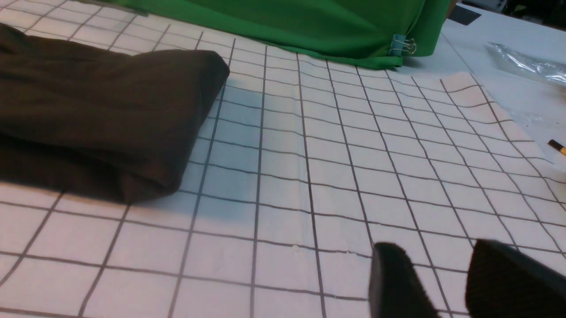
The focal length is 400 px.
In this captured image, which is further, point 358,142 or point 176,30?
point 176,30

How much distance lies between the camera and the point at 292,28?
613mm

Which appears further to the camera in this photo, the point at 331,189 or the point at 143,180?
the point at 331,189

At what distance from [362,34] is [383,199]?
0.34 meters

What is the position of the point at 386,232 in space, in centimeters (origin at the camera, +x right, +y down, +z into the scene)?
(8.0, 5.6, 33.8)

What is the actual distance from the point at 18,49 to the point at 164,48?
6.63 inches

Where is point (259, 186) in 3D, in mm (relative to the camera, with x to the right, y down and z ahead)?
(-28, 17, 350)

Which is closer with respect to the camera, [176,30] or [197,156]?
[197,156]

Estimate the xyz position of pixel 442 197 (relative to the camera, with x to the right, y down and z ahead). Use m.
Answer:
(0.151, 0.031, 0.402)

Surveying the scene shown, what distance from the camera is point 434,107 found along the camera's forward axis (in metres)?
0.57

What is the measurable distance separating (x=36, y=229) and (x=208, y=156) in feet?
0.48

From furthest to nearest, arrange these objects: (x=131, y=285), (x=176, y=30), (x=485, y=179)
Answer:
(x=176, y=30) > (x=485, y=179) > (x=131, y=285)

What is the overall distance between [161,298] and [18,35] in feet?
1.08

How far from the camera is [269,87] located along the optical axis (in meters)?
0.50

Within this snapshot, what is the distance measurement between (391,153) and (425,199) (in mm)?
74

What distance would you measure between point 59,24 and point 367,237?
0.46m

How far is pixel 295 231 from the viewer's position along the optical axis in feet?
1.04

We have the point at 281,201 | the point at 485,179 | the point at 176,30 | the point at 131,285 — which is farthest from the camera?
the point at 176,30

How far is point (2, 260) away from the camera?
246 millimetres

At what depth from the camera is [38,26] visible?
0.49 metres

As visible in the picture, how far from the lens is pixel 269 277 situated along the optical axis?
27.8 cm

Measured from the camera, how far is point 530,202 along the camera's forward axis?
1.395 feet

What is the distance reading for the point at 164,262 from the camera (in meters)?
0.27
